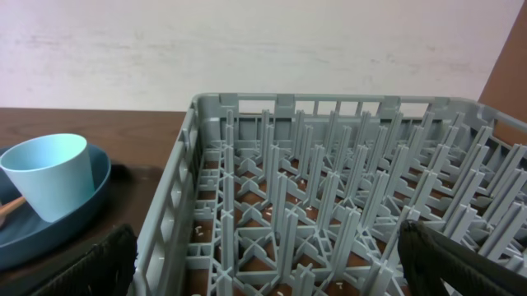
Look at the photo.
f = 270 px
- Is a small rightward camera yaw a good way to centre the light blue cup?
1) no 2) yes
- 1)
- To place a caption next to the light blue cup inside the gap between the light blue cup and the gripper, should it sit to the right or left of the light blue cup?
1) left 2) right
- 2)
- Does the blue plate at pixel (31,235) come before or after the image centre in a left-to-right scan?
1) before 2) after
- 1)
